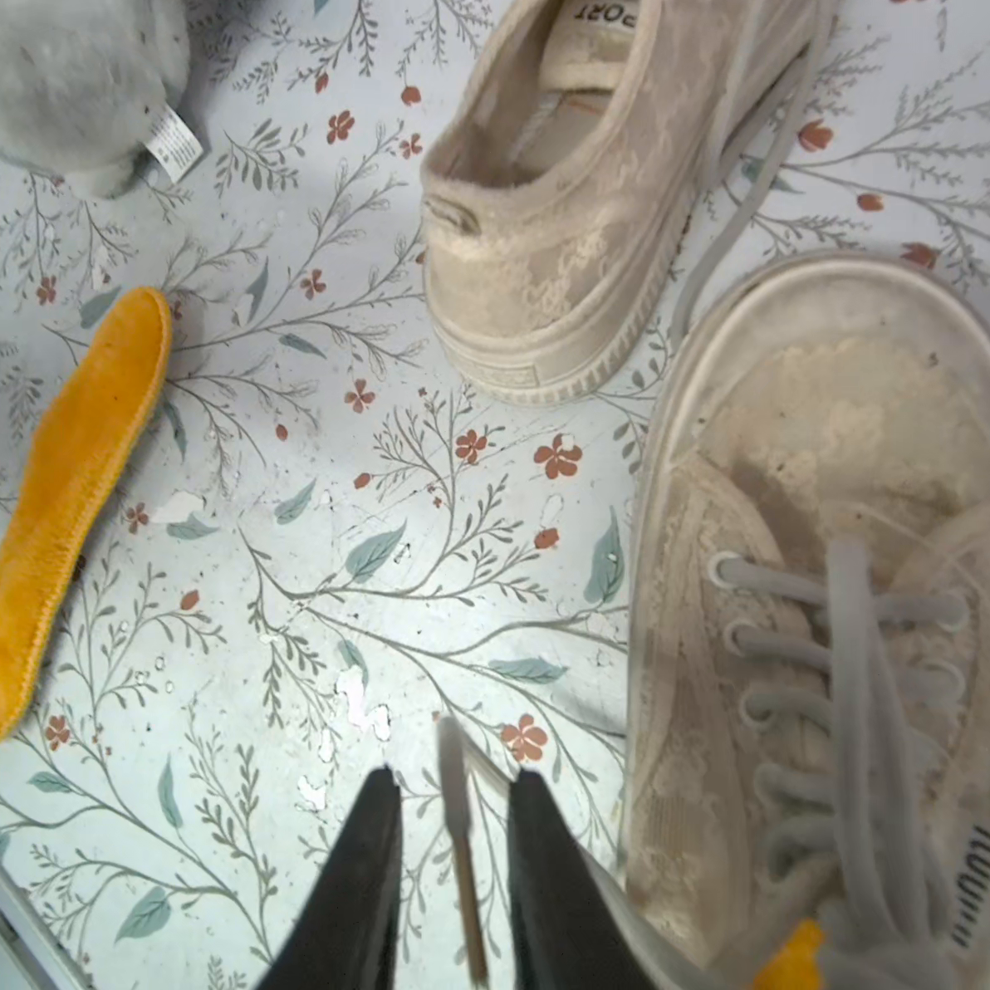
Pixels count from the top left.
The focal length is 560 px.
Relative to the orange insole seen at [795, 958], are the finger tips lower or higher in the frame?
higher
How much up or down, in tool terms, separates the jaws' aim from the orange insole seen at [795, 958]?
3.0 cm down
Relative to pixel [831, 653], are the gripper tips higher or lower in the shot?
lower
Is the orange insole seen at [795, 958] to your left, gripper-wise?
no
